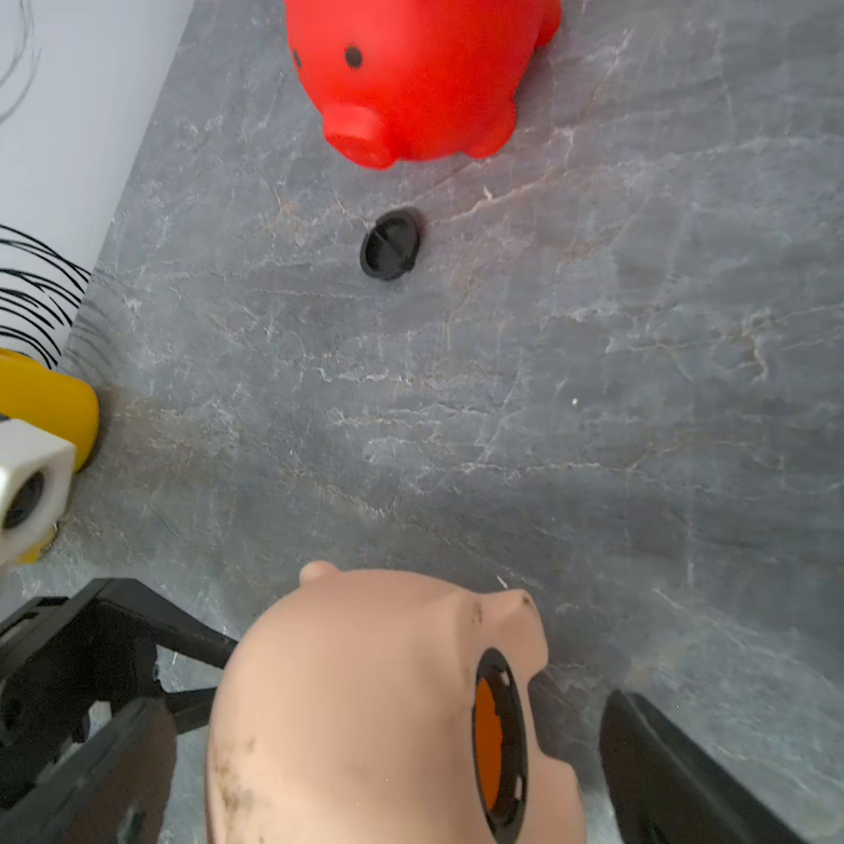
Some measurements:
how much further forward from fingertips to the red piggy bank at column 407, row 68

159 mm forward.

